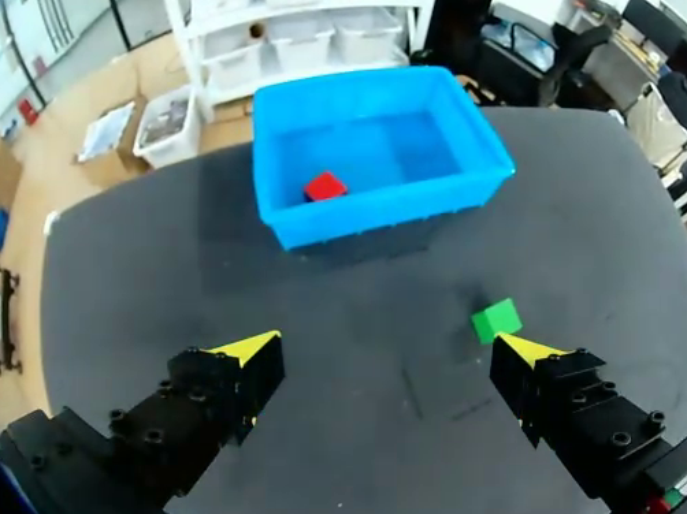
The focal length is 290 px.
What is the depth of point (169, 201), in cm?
26.2
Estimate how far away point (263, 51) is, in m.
1.132
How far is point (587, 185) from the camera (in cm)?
36.5
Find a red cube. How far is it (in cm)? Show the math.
Pixel: (327, 186)
Edge pixels: (304, 190), (341, 182)
Size in the image = sqrt((341 - 304)^2 + (190 - 182)^2) = 38 px
Physical size ≈ 3.4 cm
Distance = focal length * physical size / size in the image = 290 * 3.4 / 38 = 25.9 cm
